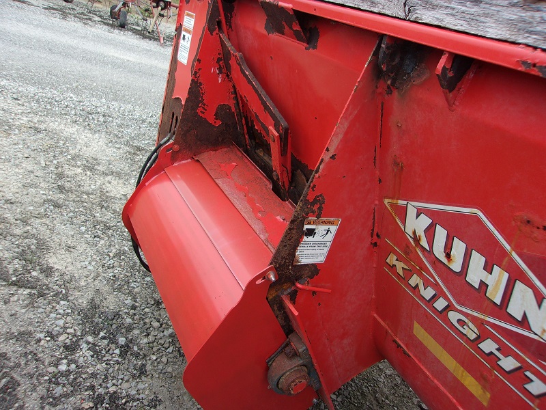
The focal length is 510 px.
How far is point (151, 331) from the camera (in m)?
1.733
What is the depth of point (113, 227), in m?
2.195
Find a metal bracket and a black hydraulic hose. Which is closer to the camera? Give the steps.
Metal bracket: pixel (261, 115), depth ≈ 146.6 cm
Black hydraulic hose: pixel (139, 180), depth ≈ 179.0 cm
Depths: 146.6 < 179.0
Closer: metal bracket
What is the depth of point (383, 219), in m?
1.156
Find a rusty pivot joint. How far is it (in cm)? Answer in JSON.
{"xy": [292, 367], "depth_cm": 121.2}
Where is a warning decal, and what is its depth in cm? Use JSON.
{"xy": [185, 37], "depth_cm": 176.3}
